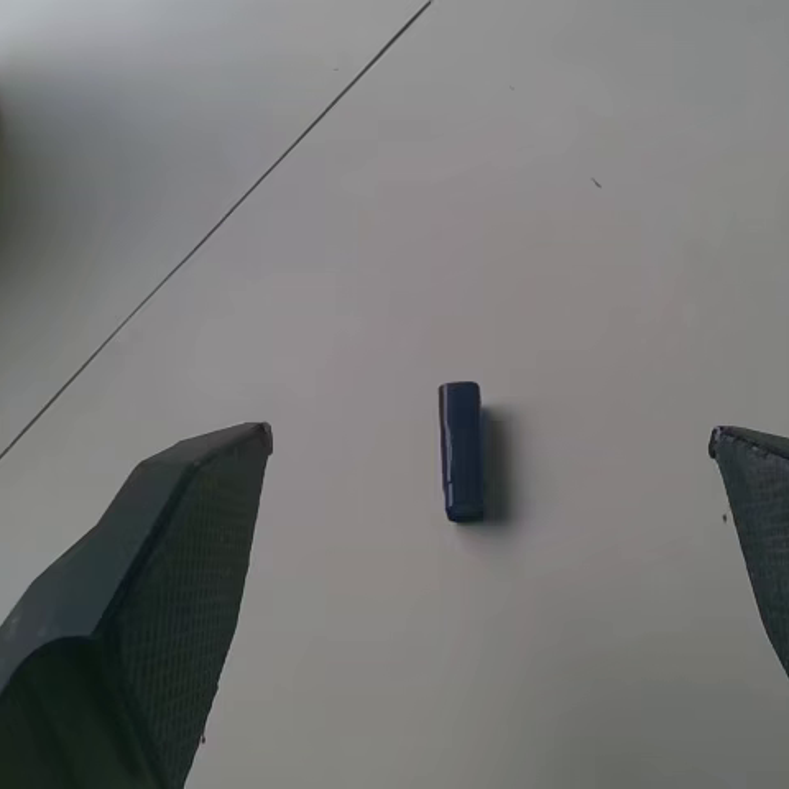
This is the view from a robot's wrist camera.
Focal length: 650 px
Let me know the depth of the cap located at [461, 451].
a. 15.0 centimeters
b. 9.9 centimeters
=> a
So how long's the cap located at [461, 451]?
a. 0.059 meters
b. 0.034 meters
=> b
